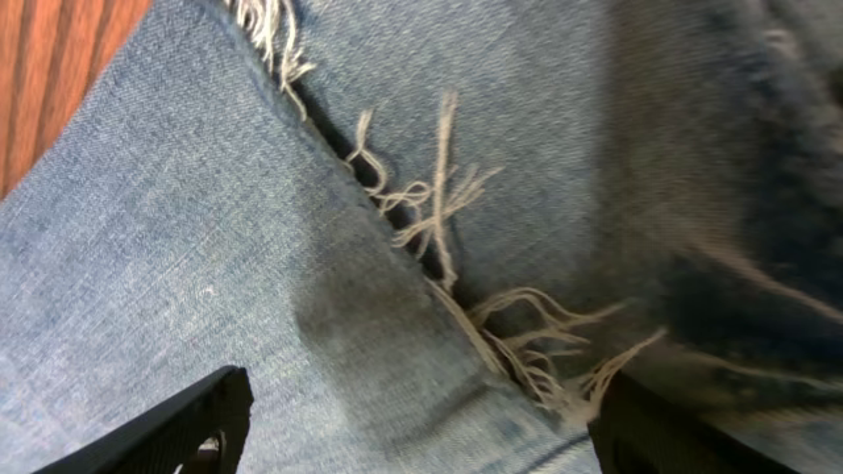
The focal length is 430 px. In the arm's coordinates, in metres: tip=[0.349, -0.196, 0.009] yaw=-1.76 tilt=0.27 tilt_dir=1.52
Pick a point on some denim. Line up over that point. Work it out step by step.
Denim: at (200, 256)
Where the gripper would land: (433, 347)
Error right in the picture ≈ -0.068 m
Error up in the picture ≈ 0.014 m
Picture right, in the arm's axes = (cos(yaw), sin(yaw)) = (cos(-1.76), sin(-1.76)) = (-0.188, -0.982)
Picture up, in the arm's axes = (-sin(yaw), cos(yaw)) = (0.982, -0.188)
Move = error right × picture right + error up × picture up = -0.068 × (-0.188, -0.982) + 0.014 × (0.982, -0.188) = (0.027, 0.064) m
Goal = tip + move = (0.349, -0.196) + (0.027, 0.064) = (0.376, -0.132) m
Length of the move = √(0.027² + 0.064²) = 0.069 m
Lined up already (within 0.02 m)? 0.069 ≥ 0.02, so no
